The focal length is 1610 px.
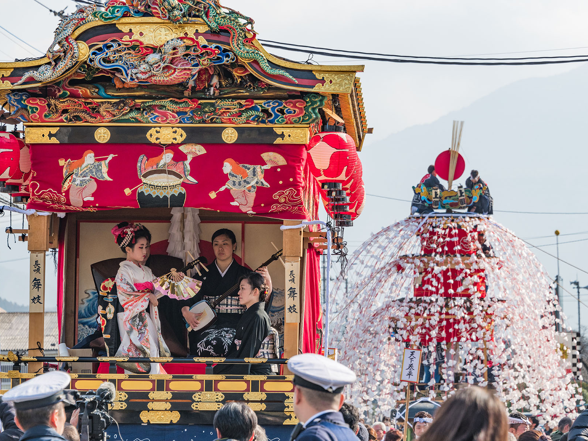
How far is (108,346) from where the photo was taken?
59.2 feet

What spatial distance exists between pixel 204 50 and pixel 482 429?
1162 cm

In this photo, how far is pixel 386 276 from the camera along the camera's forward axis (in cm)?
2665

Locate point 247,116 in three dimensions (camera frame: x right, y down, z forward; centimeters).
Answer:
(-50, -112, 1731)

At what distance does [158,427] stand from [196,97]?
3715 mm

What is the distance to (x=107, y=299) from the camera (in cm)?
1827

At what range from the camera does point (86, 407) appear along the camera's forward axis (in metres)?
10.7

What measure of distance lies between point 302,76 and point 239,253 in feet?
12.2

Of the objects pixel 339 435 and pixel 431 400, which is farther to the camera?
pixel 431 400

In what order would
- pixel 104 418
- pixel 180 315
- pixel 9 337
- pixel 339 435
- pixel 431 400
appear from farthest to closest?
pixel 9 337, pixel 431 400, pixel 180 315, pixel 104 418, pixel 339 435

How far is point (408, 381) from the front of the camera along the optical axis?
18511 millimetres

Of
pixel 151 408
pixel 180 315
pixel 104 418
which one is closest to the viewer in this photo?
pixel 104 418

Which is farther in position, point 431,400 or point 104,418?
point 431,400

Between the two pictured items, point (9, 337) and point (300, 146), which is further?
point (9, 337)

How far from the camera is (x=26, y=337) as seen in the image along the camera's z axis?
6642 cm

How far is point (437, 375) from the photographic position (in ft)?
97.3

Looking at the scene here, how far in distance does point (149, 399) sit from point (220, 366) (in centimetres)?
193

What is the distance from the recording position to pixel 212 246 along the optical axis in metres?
19.9

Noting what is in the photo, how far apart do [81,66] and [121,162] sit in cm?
112

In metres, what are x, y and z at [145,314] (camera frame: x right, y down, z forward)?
(-1.68, 1.06, 18.15)

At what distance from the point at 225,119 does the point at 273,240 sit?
10.1 ft

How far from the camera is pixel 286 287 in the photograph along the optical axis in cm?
1705

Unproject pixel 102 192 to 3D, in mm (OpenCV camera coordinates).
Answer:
(-2060, -299, 17320)
